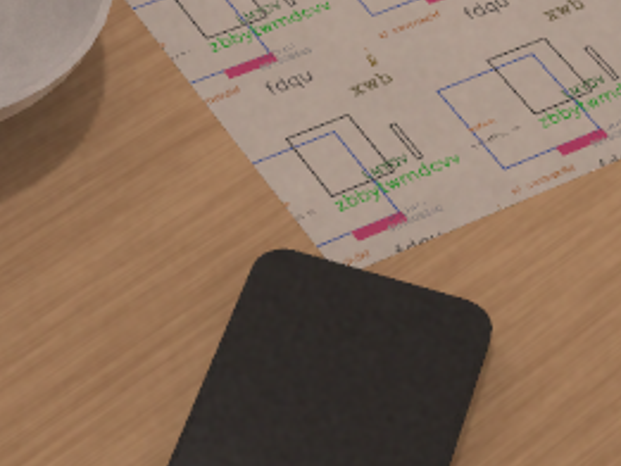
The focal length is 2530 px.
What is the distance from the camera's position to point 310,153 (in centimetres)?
76.3

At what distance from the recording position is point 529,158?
76.9 centimetres

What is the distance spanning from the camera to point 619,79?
795 mm

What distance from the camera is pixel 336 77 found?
0.79 meters
